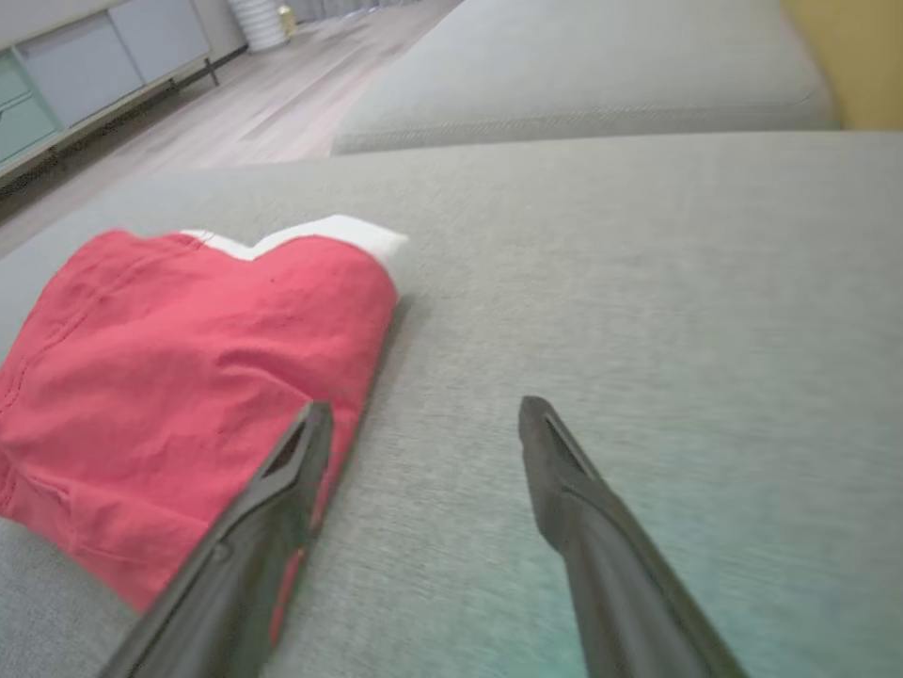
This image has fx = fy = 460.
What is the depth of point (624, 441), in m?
0.153
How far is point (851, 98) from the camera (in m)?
0.430
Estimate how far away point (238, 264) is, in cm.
21.7
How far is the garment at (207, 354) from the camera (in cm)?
18.0
